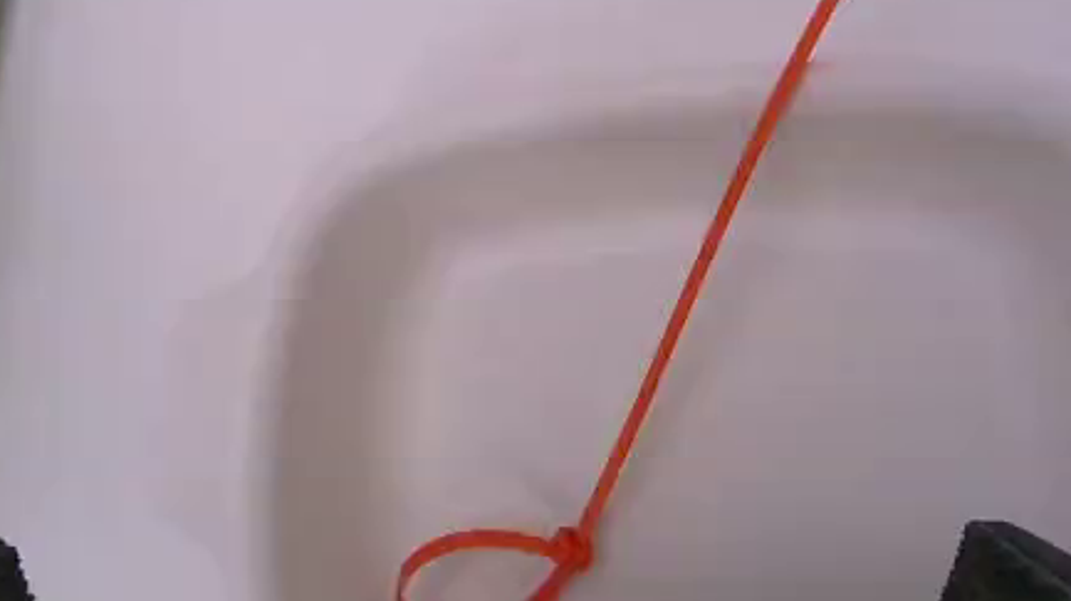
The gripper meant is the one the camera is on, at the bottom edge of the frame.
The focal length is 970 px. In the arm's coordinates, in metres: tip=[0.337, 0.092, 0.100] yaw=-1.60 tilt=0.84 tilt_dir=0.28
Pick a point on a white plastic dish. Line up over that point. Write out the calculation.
White plastic dish: at (978, 345)
Going straight down, the gripper lands at: (688, 573)
Error right in the picture: about 0.066 m
Error up in the picture: about 0.046 m
Picture right, in the arm's axes = (cos(yaw), sin(yaw)) = (cos(-1.60), sin(-1.60)) = (-0.029, -1.000)
Picture up, in the arm's axes = (-sin(yaw), cos(yaw)) = (1.000, -0.029)
Move = error right * picture right + error up * picture up = 0.066 * (-0.029, -1.000) + 0.046 * (1.000, -0.029) = (0.044, -0.067) m
New position = tip + move = (0.337, 0.092) + (0.044, -0.067) = (0.381, 0.025) m
Distance to move = sqrt(0.044^2 + (-0.067)^2) = 0.080 m
Lined up already (within 0.02 m)? 0.080 >= 0.02, so no
